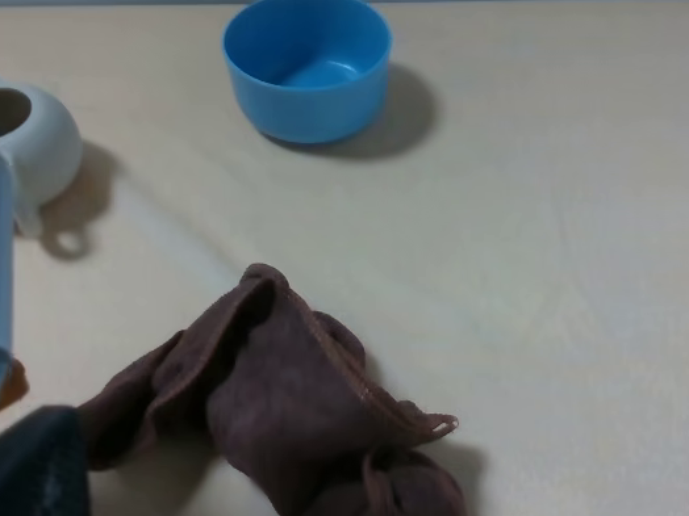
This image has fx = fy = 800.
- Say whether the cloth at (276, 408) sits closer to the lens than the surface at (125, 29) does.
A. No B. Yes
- B.
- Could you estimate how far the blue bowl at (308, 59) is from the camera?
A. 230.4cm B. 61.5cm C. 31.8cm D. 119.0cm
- B.
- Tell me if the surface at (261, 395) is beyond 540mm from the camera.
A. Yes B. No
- B.
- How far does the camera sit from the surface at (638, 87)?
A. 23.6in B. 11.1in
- A.
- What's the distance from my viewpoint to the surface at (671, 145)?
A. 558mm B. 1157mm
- A.
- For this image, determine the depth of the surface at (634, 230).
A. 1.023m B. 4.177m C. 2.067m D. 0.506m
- D.
